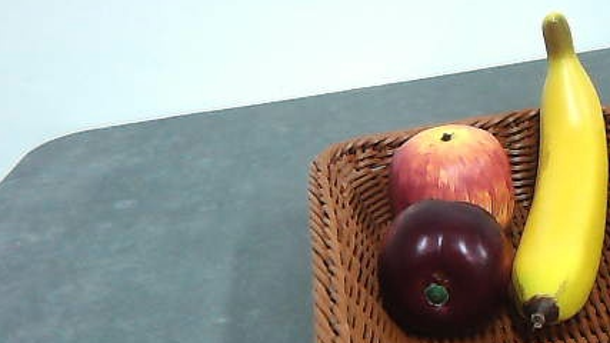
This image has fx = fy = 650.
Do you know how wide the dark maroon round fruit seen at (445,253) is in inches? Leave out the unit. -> 2.4
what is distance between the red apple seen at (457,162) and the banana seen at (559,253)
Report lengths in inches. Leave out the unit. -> 3.0
